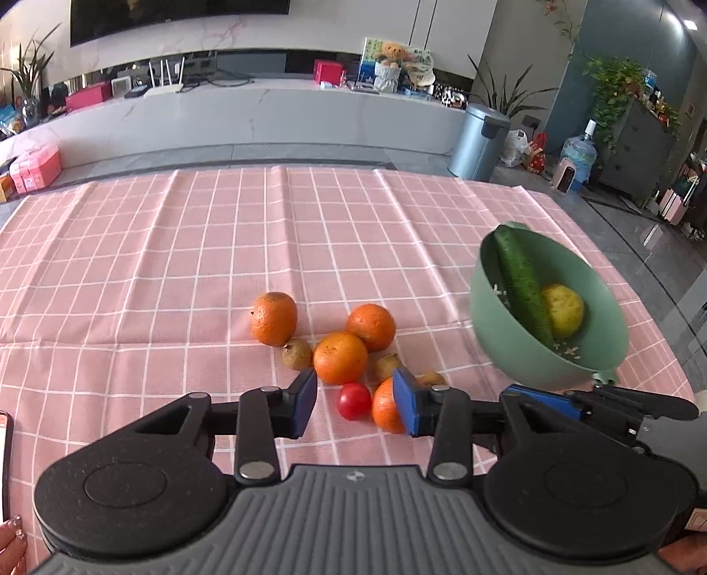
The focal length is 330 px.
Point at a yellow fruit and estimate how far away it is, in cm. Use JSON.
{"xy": [565, 306], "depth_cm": 30.8}
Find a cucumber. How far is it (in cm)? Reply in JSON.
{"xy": [529, 310], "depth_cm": 30.4}
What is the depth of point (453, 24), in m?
1.363
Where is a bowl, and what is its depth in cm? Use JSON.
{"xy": [600, 342], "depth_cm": 29.6}
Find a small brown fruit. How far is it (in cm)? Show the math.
Pixel: (295, 352)
Edge pixels: (282, 354), (312, 354)
Apparent size = 312 - 282 = 30 px
Actual size ≈ 2.5 cm
Depth = focal length · actual size / apparent size = 330 · 2.5 / 30 = 27.5 cm
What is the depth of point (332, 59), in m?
1.480
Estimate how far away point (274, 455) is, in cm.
6.7
